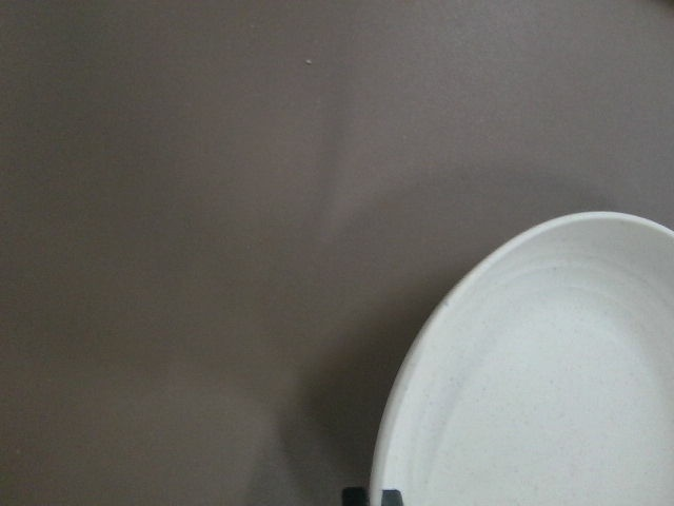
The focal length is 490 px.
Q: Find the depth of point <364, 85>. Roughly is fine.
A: 20 cm
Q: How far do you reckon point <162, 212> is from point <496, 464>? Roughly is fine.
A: 17 cm
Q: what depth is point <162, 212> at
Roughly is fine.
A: 18 cm
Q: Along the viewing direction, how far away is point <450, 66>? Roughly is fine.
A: 21 cm
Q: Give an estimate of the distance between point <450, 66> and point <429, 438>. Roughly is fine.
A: 15 cm
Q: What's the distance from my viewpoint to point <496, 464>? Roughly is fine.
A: 20 cm
